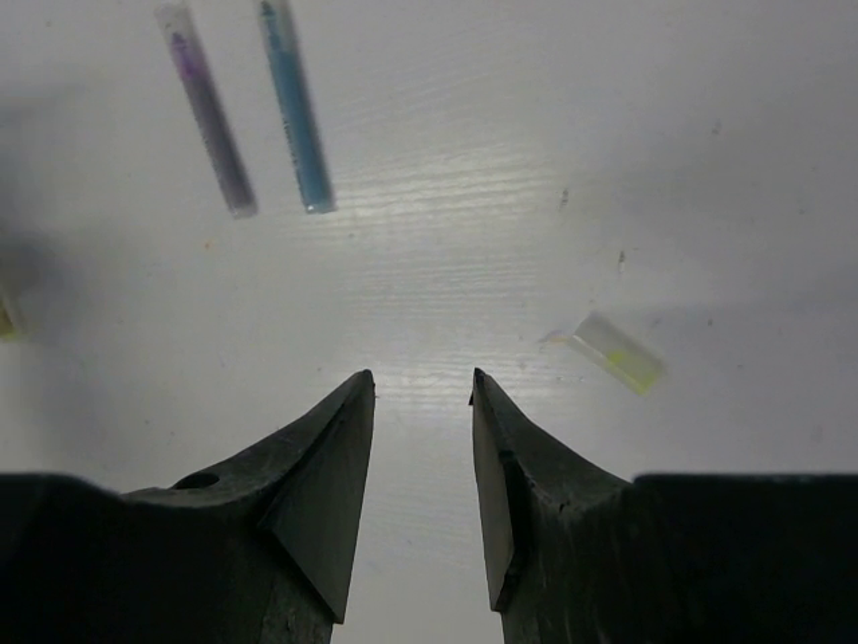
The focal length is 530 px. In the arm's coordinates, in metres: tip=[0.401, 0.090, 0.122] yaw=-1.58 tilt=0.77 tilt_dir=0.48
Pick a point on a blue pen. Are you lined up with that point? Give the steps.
Blue pen: at (290, 67)
Spot straight below the gripper: (528, 313)
Offset right in the image ≈ -0.124 m
Offset up in the image ≈ 0.118 m
Image right, in the arm's axes = (cos(yaw), sin(yaw)) = (cos(-1.58), sin(-1.58)) = (-0.009, -1.000)
Image up, in the arm's axes = (-sin(yaw), cos(yaw)) = (1.000, -0.009)
Move = offset right × image right + offset up × image up = -0.124 × (-0.009, -1.000) + 0.118 × (1.000, -0.009) = (0.119, 0.123) m
New position = tip + move = (0.401, 0.090) + (0.119, 0.123) = (0.520, 0.213) m
Length of the move = √(0.119² + 0.123²) = 0.171 m
Lined up (within 0.02 m)? 0.171 ≥ 0.02, so no
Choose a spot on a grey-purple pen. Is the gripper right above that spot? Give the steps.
Grey-purple pen: at (189, 52)
Spot straight below the gripper: (528, 313)
Offset right in the image ≈ -0.192 m
Offset up in the image ≈ 0.133 m
Image right, in the arm's axes = (cos(yaw), sin(yaw)) = (cos(-1.58), sin(-1.58)) = (-0.009, -1.000)
Image up, in the arm's axes = (-sin(yaw), cos(yaw)) = (1.000, -0.009)
Move = offset right × image right + offset up × image up = -0.192 × (-0.009, -1.000) + 0.133 × (1.000, -0.009) = (0.135, 0.191) m
New position = tip + move = (0.401, 0.090) + (0.135, 0.191) = (0.536, 0.281) m
Length of the move = √(0.135² + 0.191²) = 0.234 m
Lined up (within 0.02 m)? 0.234 ≥ 0.02, so no
